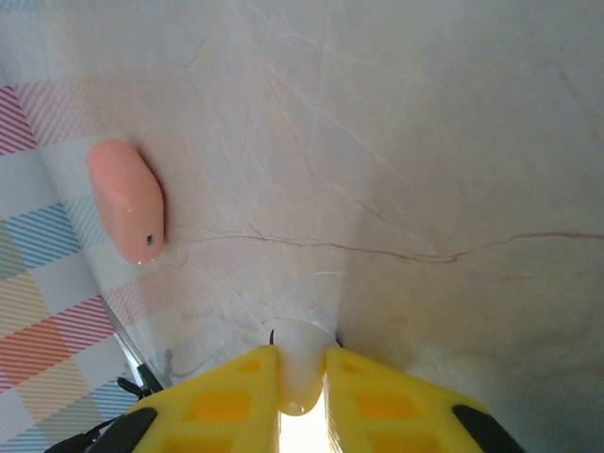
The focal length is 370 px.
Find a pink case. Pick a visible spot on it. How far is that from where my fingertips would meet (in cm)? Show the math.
Where the fingertips would meet: pixel (303, 367), depth ≈ 9.3 cm
Pink case: pixel (127, 201), depth ≈ 15.3 cm
Ahead = object depth - fingertip depth = 15.3 - 9.3 = 6.0 cm
Right of the fingertips ≈ -7.2 cm
Down from the fingertips ≈ -4.6 cm
Straight-line distance = √(ahead² + right² + down²) = √(6.0² + (-7.2)² + (-4.6)²) = 10.4 cm
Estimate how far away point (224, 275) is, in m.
0.14
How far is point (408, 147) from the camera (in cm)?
6.1
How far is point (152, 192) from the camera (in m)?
0.15
